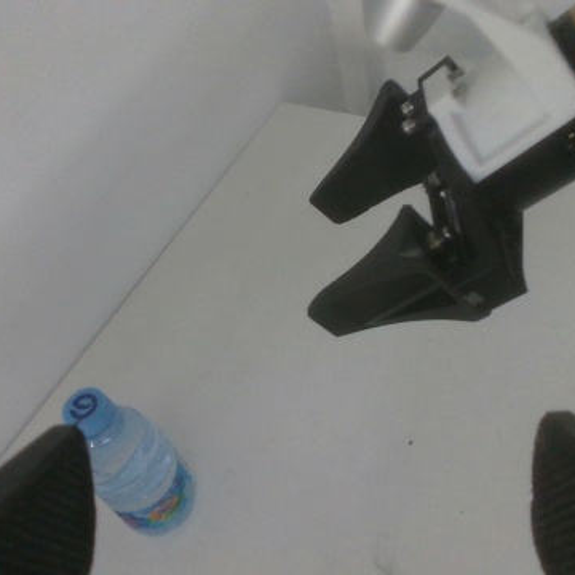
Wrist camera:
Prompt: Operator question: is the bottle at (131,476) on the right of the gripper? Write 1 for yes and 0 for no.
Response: 0

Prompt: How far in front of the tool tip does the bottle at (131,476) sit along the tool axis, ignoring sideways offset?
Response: around 32.4 centimeters

